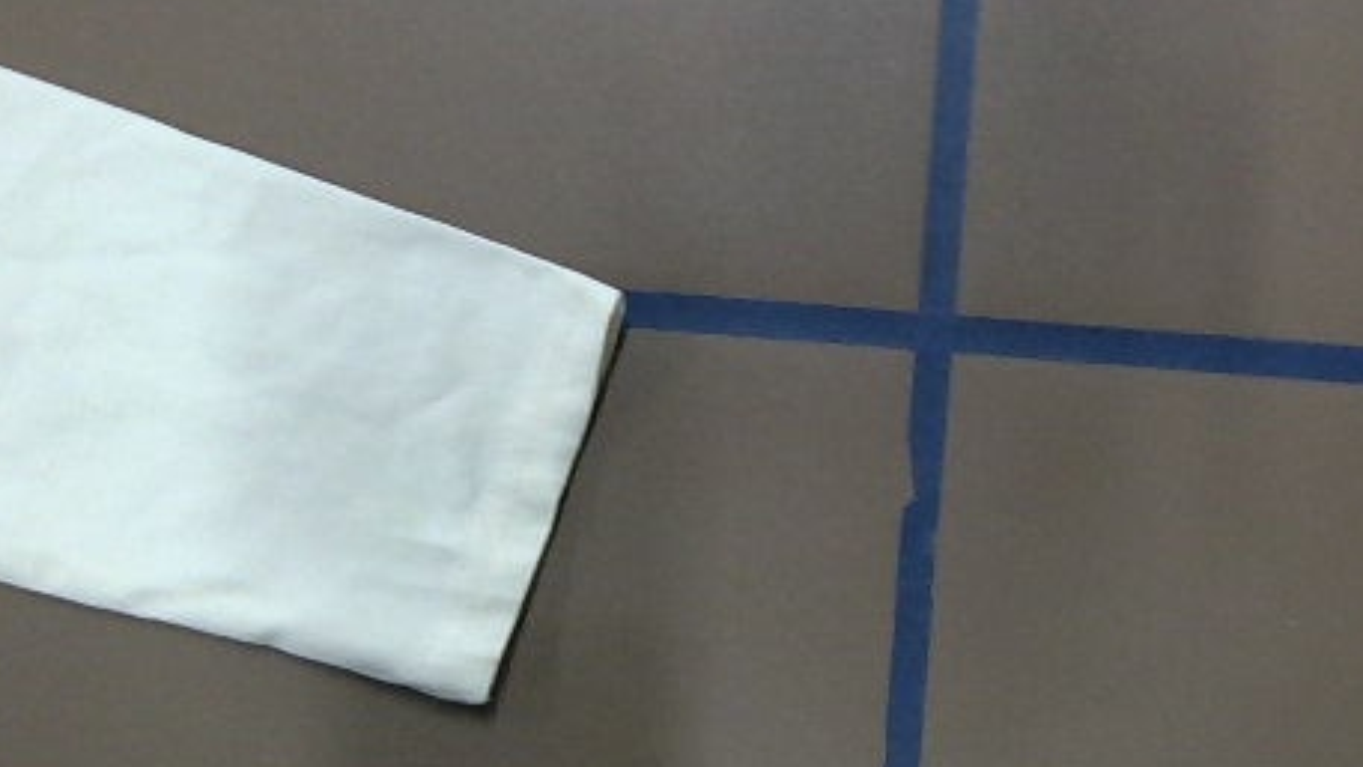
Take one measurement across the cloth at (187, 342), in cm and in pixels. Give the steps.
Physical size ≈ 12.4 cm
Edges: (97, 605), (251, 159)
Size in pixels = √((251 − 97)² + (605 − 159)²) = 472 px
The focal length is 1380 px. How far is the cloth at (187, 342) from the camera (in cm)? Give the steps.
Depth = focal length × physical size / size in pixels = 1380 × 12.4 / 472 = 36.3 cm
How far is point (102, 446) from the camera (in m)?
0.363
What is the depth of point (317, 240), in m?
0.362
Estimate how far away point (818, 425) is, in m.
0.362
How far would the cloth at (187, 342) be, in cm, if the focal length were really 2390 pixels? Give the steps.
Depth = focal length × physical size / size in pixels = 2390 × 12.4 / 472 = 62.8 cm
